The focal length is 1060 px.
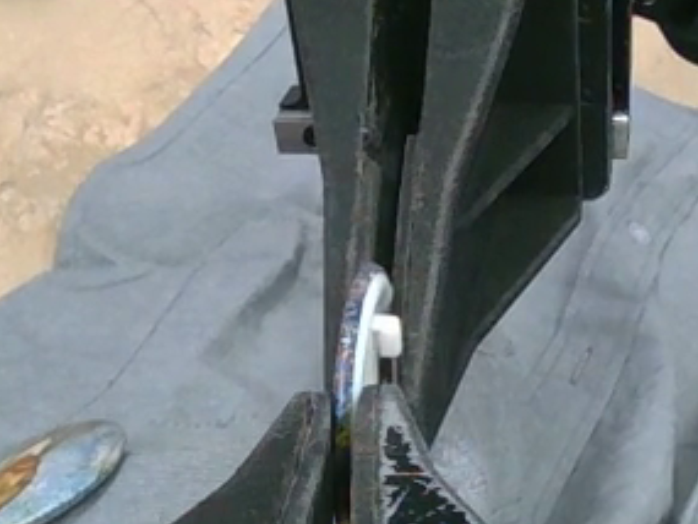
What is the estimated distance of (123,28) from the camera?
497 millimetres

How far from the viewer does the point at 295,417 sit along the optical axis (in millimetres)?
131

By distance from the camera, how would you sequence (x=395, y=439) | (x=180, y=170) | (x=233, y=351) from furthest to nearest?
(x=180, y=170) > (x=233, y=351) > (x=395, y=439)

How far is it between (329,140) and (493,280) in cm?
4.0

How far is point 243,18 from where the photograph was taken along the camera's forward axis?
527 mm

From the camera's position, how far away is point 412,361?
166 mm

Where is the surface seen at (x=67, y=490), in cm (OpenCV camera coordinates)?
(-7.7, 6.3, 29.5)

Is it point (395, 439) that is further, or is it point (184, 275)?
point (184, 275)

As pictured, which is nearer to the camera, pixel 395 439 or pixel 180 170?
pixel 395 439

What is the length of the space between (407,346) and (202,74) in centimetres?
34.0

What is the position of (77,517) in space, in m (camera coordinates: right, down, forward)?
(-0.075, 0.071, 0.298)

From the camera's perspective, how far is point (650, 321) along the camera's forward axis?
1.321 feet

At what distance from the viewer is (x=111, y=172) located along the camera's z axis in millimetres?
409

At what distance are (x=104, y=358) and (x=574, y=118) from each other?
193 millimetres

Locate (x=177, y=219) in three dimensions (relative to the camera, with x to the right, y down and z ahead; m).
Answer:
(-0.063, -0.016, 0.397)

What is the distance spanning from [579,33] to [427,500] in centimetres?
12.1

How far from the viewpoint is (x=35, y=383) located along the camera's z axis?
330 mm

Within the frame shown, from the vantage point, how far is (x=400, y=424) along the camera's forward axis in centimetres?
12.7

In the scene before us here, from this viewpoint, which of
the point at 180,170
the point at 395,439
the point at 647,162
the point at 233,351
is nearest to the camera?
the point at 395,439

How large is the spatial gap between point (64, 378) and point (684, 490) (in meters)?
0.202

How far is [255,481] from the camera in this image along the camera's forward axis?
4.25 inches

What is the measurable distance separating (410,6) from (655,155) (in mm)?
334

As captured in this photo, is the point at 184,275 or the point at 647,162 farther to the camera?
the point at 647,162
